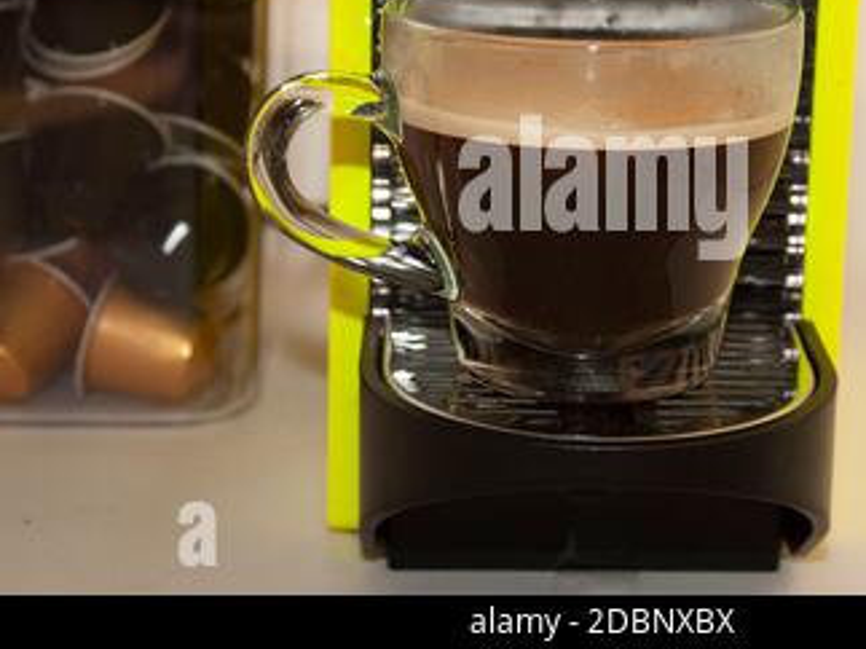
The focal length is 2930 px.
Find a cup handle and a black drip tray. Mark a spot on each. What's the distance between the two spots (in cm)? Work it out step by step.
Cup handle: pixel (312, 218), depth ≈ 56.2 cm
Black drip tray: pixel (695, 414), depth ≈ 55.7 cm
Offset across the image ≈ 8.2 cm
Depth offset = 56.2 - 55.7 = 0.5 cm
Straight-line distance = √(offset across the image² + depth offset²) = √(8.2² + 0.5²) = 8.2 cm
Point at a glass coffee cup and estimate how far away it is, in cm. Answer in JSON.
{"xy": [561, 170], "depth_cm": 52.9}
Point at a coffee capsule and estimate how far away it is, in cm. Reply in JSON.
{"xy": [103, 14], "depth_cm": 65.2}
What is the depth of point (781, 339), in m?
0.590
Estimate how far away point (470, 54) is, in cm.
53.2
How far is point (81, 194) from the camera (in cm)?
65.7
